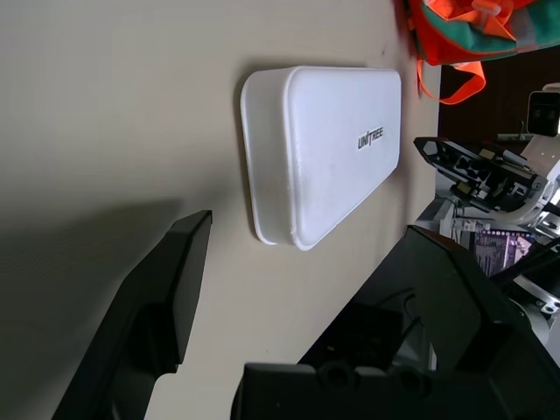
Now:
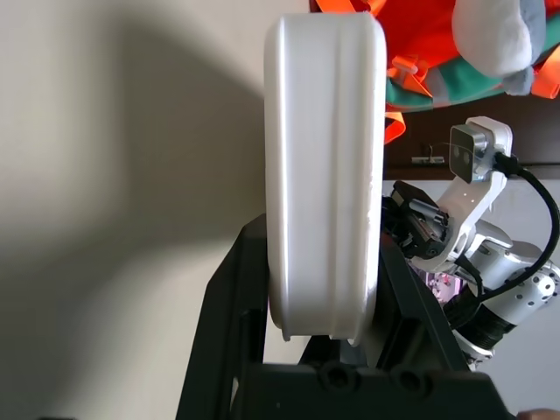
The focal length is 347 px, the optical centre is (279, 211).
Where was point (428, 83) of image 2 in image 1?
[512, 25]
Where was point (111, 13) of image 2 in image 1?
out of view
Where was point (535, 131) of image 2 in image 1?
out of view
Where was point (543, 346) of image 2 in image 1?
out of view
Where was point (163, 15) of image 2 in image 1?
out of view
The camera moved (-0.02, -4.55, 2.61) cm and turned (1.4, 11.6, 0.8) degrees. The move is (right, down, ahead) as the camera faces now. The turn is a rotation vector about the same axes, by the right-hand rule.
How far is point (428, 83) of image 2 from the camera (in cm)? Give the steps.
In image 1: (512, 25)
Lens distortion: small
Without the rotation = (512, 25) rotated by (-1.4, -11.6, -0.8) degrees = (417, 52)
Parallax in y = 52 - 83 = -31 px
Pixels from centre = 52 - 211 = -159 px
Depth = (focal length · move down - pixels from centre · move ahead) / parallax = (347 · (-4.55) - (-159) · 2.61) / (-31) = (-1578.85 - (-414.99)) / (-31) = -1163.86 / (-31) = 37.5 cm
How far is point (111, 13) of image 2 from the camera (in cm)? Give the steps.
In image 1: out of view, so can't triangulate
Estimated depth ≈ 11.2 cm
